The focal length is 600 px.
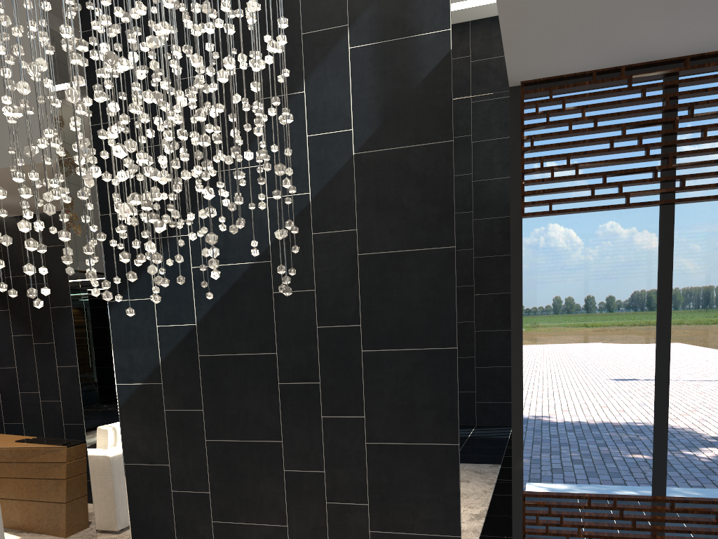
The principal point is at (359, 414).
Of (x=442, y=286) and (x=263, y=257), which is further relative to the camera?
(x=263, y=257)

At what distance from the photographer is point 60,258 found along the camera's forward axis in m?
5.66

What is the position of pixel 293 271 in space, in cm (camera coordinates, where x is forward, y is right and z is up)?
(289, -31, 68)

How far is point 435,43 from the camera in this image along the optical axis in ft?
10.6

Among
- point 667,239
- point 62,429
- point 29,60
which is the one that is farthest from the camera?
point 62,429

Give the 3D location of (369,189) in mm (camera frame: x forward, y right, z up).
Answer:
(3441, 62, 1280)

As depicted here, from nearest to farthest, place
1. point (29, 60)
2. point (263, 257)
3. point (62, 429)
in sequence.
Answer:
1. point (263, 257)
2. point (29, 60)
3. point (62, 429)

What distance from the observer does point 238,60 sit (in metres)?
2.86

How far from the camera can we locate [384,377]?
3580mm

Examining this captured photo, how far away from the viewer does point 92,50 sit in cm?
248

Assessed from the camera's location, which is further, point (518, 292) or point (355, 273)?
point (355, 273)

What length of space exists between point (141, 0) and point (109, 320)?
1.96 meters

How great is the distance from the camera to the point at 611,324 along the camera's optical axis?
10.4 ft

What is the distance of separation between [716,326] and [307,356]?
87.2 inches

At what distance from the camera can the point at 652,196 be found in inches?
119

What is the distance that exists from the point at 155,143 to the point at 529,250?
7.86ft

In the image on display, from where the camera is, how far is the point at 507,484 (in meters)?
3.46

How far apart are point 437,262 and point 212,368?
1.58 m

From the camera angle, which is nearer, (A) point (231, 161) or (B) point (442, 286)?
(A) point (231, 161)

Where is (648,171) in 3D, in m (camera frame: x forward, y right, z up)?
(2.95, 1.41, 1.19)

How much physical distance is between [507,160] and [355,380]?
1465 millimetres

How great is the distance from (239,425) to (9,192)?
9.46 feet

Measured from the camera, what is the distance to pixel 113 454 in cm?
423
